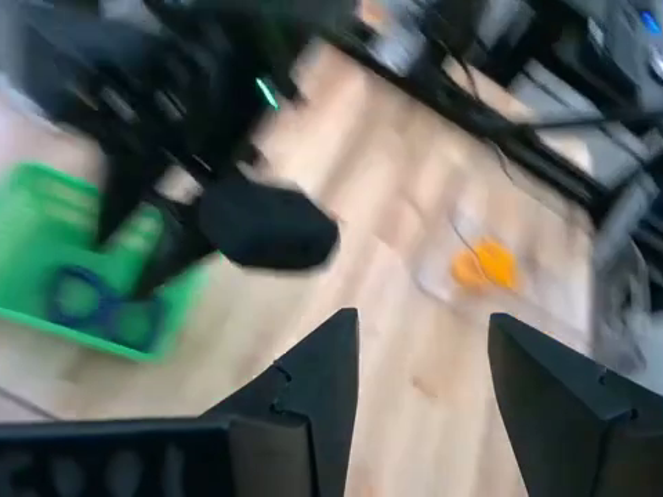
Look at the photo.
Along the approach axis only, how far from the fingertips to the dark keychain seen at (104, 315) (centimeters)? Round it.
Approx. 22 centimeters.
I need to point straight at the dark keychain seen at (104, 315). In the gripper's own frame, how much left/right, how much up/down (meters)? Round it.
0.24 meters left; 0.11 meters down.
